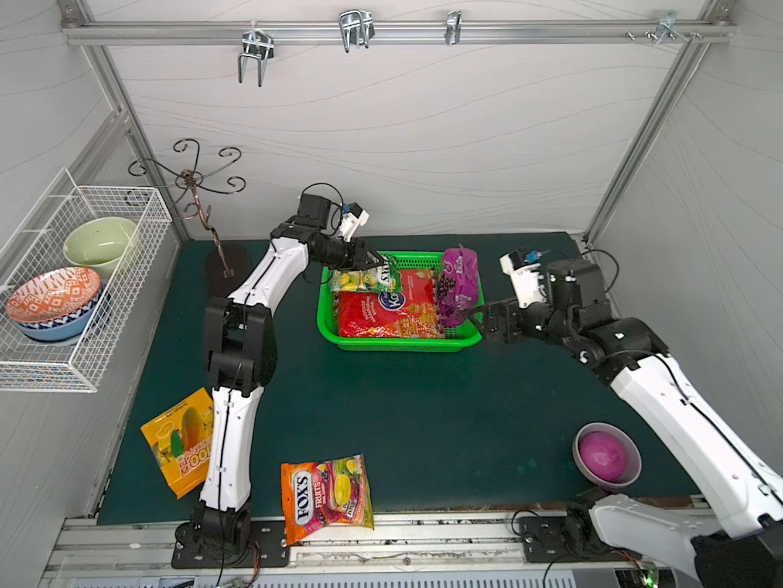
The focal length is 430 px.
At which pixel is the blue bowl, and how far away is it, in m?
(68, 325), 0.582 m
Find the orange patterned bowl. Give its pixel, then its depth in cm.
(46, 295), 64.2 cm
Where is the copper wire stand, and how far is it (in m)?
(187, 180), 0.904 m
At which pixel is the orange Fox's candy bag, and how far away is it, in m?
(317, 495), 0.781 m
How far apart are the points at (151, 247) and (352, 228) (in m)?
0.38
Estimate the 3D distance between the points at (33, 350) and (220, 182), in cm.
44.8
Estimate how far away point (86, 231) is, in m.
0.73
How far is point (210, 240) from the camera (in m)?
1.03
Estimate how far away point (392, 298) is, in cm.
98.3
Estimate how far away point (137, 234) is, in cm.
71.0
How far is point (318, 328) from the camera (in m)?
0.94
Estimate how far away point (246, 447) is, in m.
0.67
